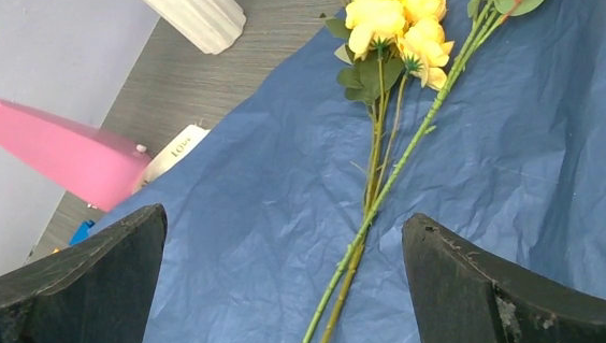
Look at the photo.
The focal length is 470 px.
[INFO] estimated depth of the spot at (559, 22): 37.1 centimeters
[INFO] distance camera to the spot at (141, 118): 69.5 centimeters
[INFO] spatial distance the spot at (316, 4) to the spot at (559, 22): 29.3 centimeters
